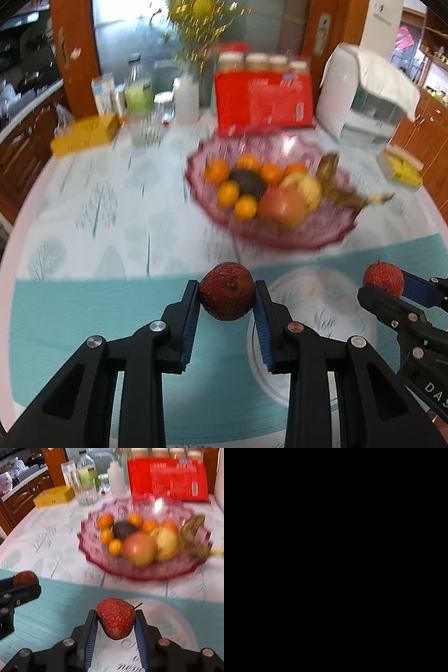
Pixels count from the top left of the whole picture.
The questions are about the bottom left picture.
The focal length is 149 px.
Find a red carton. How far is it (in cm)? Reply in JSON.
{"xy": [168, 481], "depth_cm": 38.0}
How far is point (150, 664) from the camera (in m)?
0.062
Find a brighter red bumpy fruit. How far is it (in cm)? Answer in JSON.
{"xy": [116, 618], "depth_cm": 10.2}
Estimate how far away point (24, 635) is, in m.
0.248
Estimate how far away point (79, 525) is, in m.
0.427
